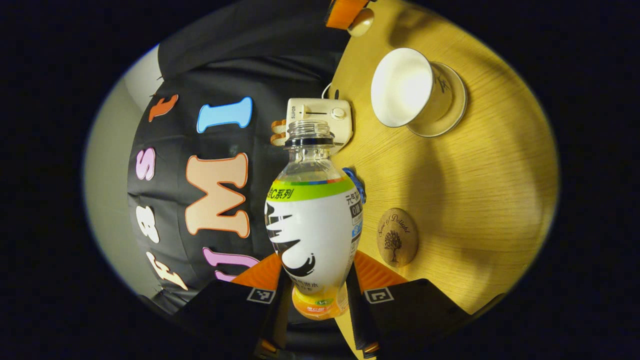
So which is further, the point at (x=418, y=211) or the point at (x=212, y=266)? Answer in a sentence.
Between the point at (x=212, y=266) and the point at (x=418, y=211), the one that lies farther from the camera is the point at (x=212, y=266).
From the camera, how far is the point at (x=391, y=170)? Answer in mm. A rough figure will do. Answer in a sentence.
From where the picture was taken, the point at (x=391, y=170) is about 255 millimeters away.
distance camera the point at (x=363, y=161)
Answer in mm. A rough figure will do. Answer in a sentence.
The distance between the lens and the point at (x=363, y=161) is 372 millimeters.
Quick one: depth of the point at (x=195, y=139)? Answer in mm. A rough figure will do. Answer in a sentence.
The camera is separated from the point at (x=195, y=139) by 597 millimeters.
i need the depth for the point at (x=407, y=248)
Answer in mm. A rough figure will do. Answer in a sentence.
Seen from the camera, the point at (x=407, y=248) lies at a depth of 194 millimeters.
